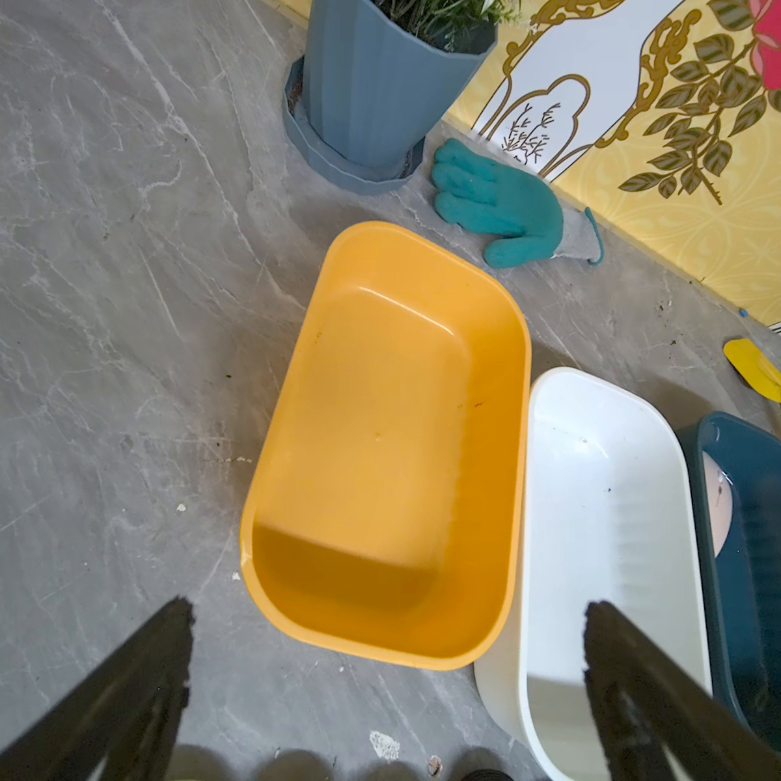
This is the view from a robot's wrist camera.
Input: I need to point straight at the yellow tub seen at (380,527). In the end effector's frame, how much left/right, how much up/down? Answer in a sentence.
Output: It's 0.1 centimetres to the left and 13.2 centimetres down.
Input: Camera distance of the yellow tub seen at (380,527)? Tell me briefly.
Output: 30.0 centimetres or so.
